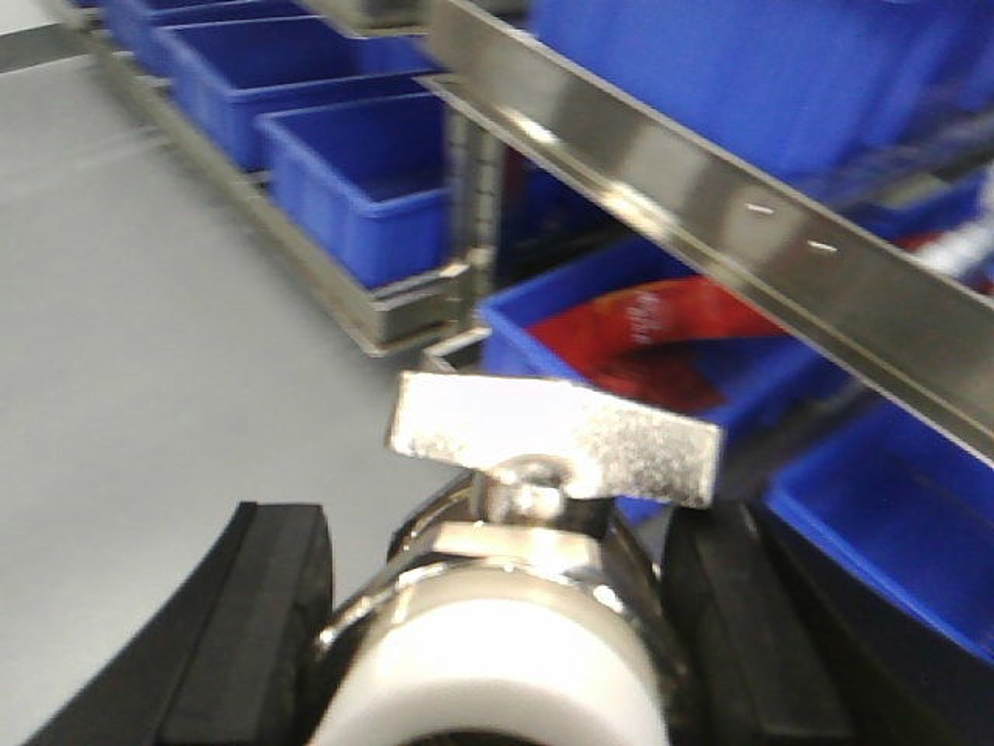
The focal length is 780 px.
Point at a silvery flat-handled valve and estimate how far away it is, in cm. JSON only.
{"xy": [575, 442], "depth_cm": 10.9}
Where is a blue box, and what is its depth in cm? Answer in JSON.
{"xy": [357, 167], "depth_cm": 153.0}
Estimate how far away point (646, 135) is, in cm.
69.7
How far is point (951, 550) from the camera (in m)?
1.055
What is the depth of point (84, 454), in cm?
142.1
